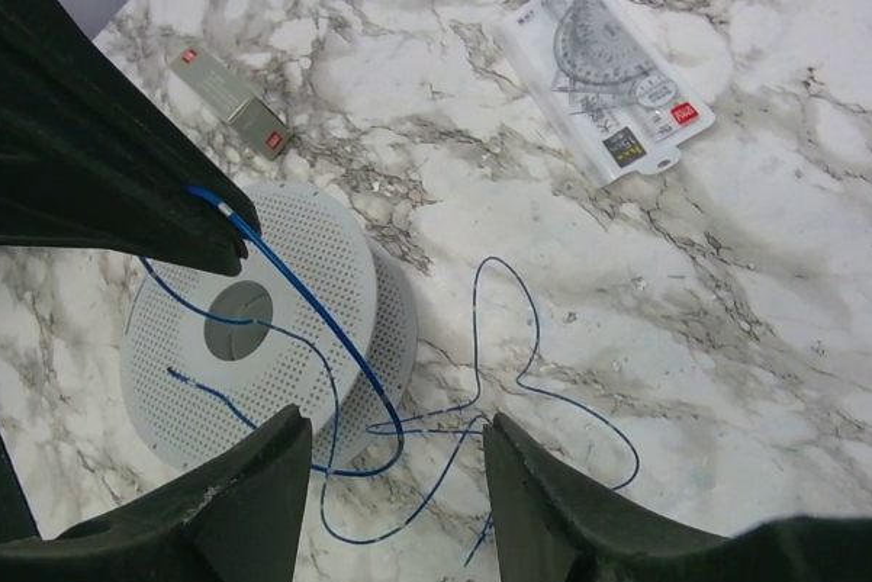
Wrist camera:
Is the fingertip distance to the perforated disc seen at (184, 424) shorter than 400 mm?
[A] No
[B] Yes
[B] Yes
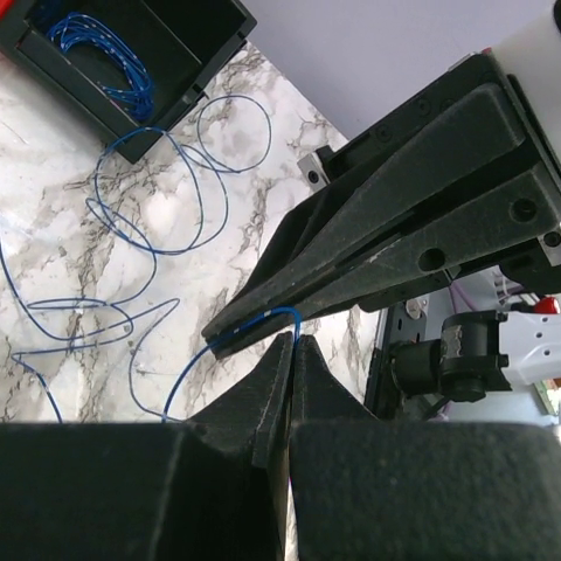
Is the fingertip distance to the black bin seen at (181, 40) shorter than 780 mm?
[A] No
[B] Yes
[B] Yes
